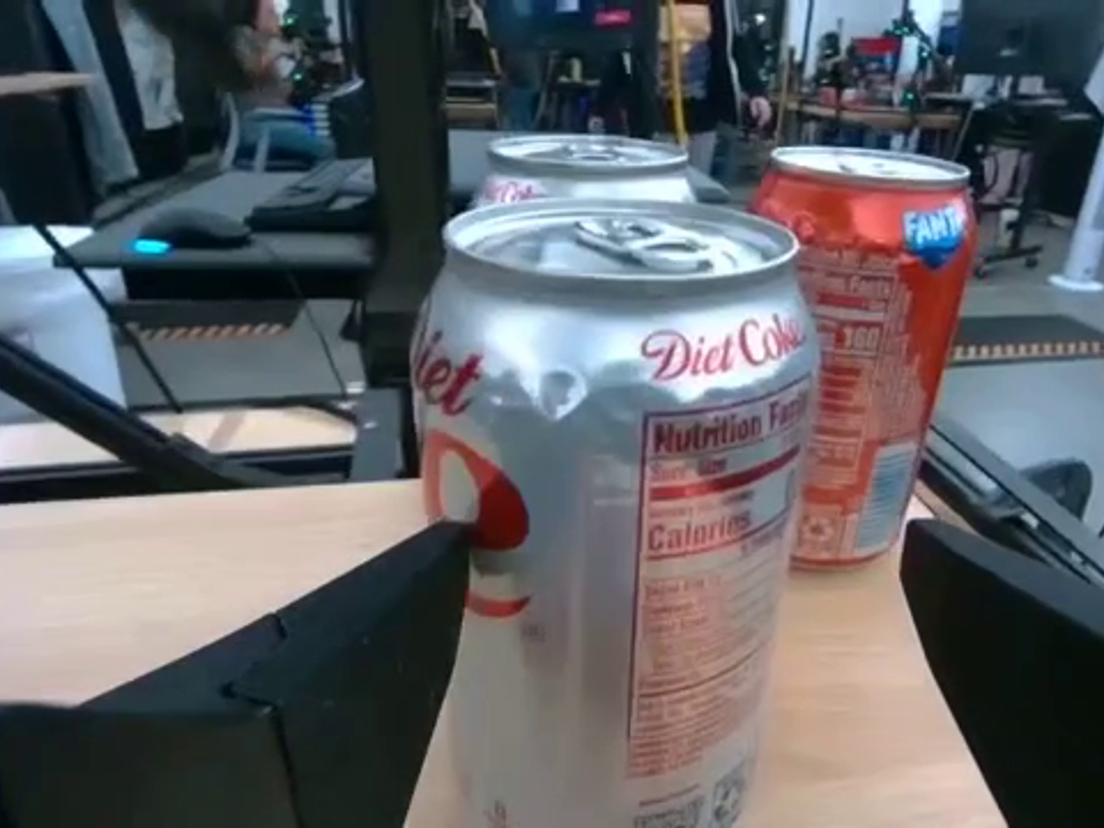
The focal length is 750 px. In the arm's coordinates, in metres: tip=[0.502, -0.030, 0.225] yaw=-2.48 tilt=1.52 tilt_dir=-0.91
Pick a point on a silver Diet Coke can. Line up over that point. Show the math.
Silver Diet Coke can: at (631, 481)
Where the gripper would land: (696, 542)
Error right in the picture ≈ -0.009 m
Error up in the picture ≈ 0.000 m
Picture right, in the arm's axes = (cos(yaw), sin(yaw)) = (cos(-2.48), sin(-2.48)) = (-0.789, -0.614)
Picture up, in the arm's axes = (-sin(yaw), cos(yaw)) = (0.614, -0.789)
Move = error right × picture right + error up × picture up = -0.009 × (-0.789, -0.614) + 0.000 × (0.614, -0.789) = (0.007, 0.006) m
Target = tip + move = (0.502, -0.030) + (0.007, 0.006) = (0.509, -0.024) m
Distance to move = √(0.007² + 0.006²) = 0.009 m
Already lined up (within 0.02 m)? 0.009 < 0.02, so yes
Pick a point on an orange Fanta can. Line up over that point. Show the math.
Orange Fanta can: at (872, 346)
Where the gripper would land: (696, 542)
Error right in the picture ≈ 0.056 m
Error up in the picture ≈ 0.096 m
Picture right, in the arm's axes = (cos(yaw), sin(yaw)) = (cos(-2.48), sin(-2.48)) = (-0.789, -0.614)
Picture up, in the arm's axes = (-sin(yaw), cos(yaw)) = (0.614, -0.789)
Move = error right × picture right + error up × picture up = 0.056 × (-0.789, -0.614) + 0.096 × (0.614, -0.789) = (0.015, -0.110) m
Target = tip + move = (0.502, -0.030) + (0.015, -0.110) = (0.517, -0.140) m
Distance to move = √(0.015² + (-0.110)²) = 0.111 m
Already lined up (within 0.02 m)? 0.111 ≥ 0.02, so no
